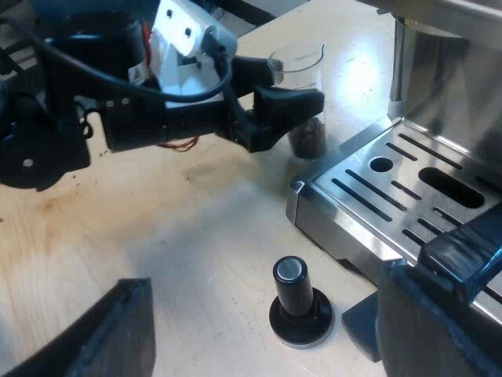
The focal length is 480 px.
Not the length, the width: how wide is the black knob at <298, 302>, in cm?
approx. 4.6 cm
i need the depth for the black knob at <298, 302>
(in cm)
approx. 34.9 cm
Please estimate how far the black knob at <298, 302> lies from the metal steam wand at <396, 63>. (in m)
approx. 0.205 m
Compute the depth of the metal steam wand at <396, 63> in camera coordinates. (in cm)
approx. 38.8 cm
